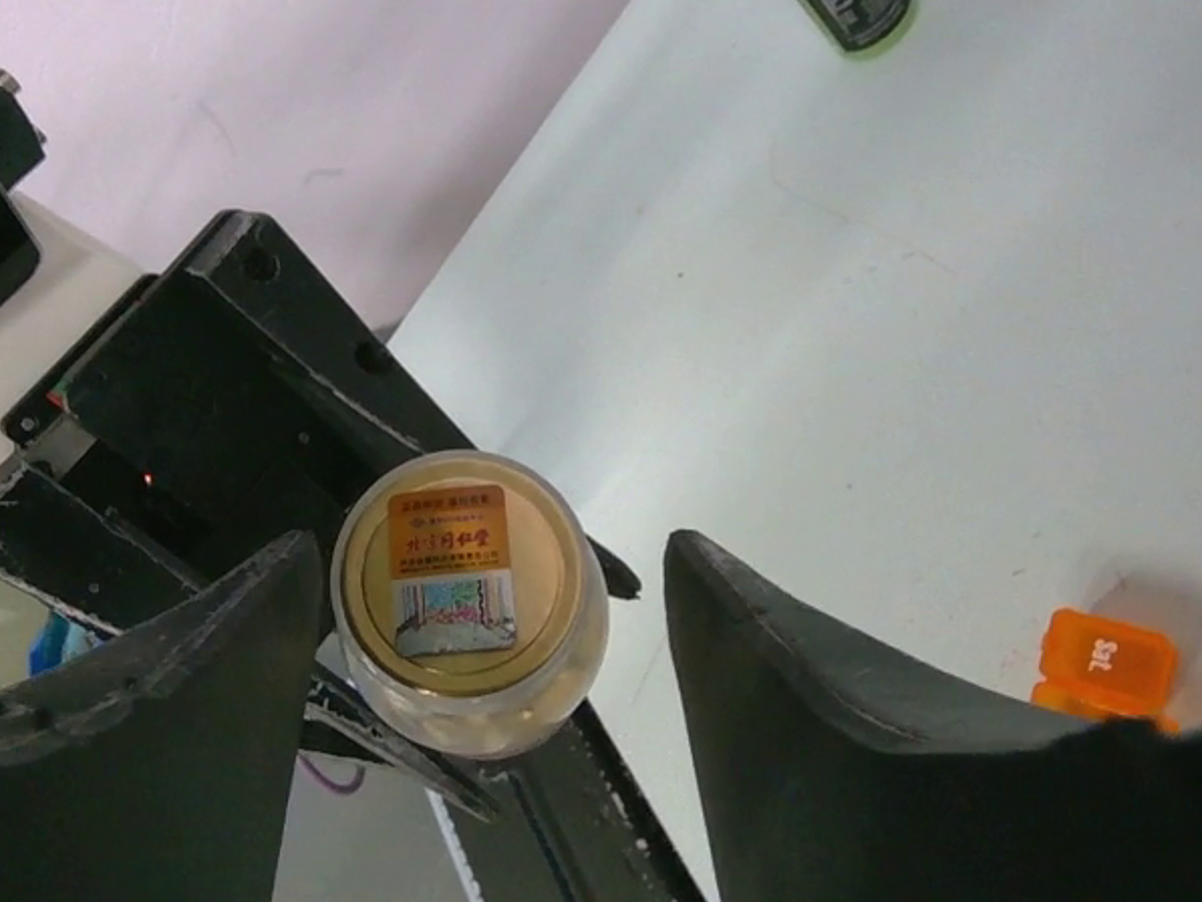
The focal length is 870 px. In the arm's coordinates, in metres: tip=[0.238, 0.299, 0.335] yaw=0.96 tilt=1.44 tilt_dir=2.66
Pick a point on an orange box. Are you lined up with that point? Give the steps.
Orange box: at (1108, 661)
Going straight down, the gripper lands at: (493, 544)
Gap right in the picture ~ 0.036 m
Gap up in the picture ~ 0.027 m (as if seen from straight overhead; perspective puts the point's pixel below the landing spot)
Picture right, in the arm's axes = (cos(yaw), sin(yaw)) = (cos(0.96), sin(0.96)) = (0.574, 0.819)
Picture up, in the arm's axes = (-sin(yaw), cos(yaw)) = (-0.819, 0.574)
Move = gap right * picture right + gap up * picture up = 0.036 * (0.574, 0.819) + 0.027 * (-0.819, 0.574) = (-0.001, 0.045) m
New position = tip + move = (0.238, 0.299) + (-0.001, 0.045) = (0.237, 0.344) m
Length of the move = sqrt((-0.001)**2 + 0.045**2) = 0.045 m
Lined up (within 0.02 m)? 0.045 >= 0.02, so no
